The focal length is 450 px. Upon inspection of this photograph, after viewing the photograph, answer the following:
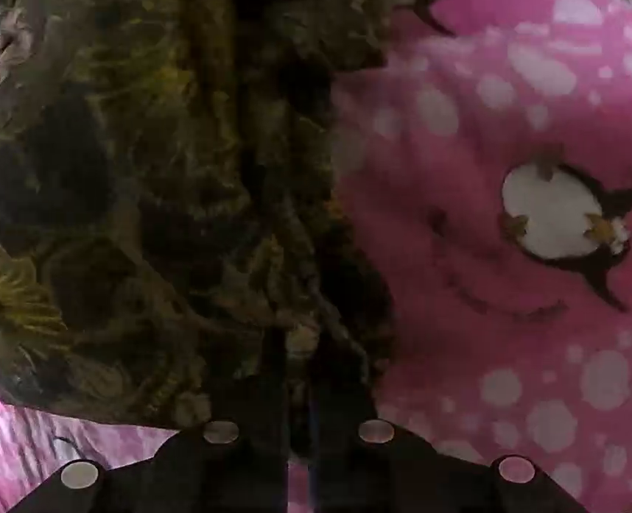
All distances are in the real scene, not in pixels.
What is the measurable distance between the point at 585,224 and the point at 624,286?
2.5 centimetres

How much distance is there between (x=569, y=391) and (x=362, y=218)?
9.0 centimetres

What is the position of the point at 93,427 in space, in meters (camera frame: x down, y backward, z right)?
(0.097, -0.217, -0.121)

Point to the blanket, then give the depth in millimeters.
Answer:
(626, 85), 109 millimeters

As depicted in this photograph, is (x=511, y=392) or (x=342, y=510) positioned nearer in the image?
(x=342, y=510)

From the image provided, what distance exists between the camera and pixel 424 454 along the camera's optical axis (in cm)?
7.5

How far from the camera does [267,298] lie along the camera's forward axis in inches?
4.72

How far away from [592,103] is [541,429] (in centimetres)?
10.5

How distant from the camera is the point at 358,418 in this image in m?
0.088

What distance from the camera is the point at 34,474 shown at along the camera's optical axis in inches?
9.87

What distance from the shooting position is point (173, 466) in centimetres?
7.0

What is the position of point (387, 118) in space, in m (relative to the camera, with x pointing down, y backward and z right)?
(-0.039, -0.123, 0.020)

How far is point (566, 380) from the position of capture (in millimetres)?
128

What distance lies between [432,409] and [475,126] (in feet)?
0.293

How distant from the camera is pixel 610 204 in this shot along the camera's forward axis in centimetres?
11.7

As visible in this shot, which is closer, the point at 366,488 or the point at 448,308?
the point at 366,488

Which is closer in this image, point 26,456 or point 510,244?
point 510,244

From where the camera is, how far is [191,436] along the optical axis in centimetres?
7.7
